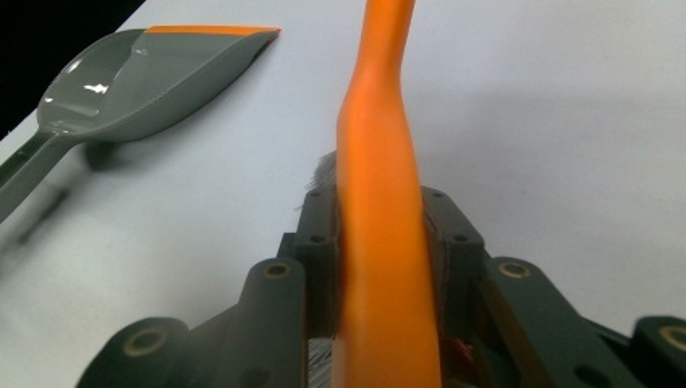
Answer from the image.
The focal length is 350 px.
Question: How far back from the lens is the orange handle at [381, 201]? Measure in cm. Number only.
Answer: 8.4

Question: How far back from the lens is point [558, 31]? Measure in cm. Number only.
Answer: 17.2

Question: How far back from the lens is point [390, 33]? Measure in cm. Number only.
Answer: 9.0

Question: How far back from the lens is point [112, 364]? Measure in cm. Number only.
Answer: 5.1

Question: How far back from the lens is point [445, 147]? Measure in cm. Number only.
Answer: 16.1

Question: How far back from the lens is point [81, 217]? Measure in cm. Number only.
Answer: 23.5

